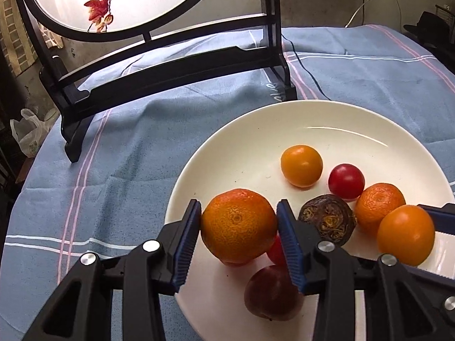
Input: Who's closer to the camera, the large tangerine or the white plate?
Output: The large tangerine
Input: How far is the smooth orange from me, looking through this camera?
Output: 8.0 cm
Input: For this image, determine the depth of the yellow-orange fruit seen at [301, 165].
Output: 17.1 cm
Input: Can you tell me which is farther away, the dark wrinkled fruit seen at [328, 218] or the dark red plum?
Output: The dark wrinkled fruit
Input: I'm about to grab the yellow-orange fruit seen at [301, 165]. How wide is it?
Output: 3.7 cm
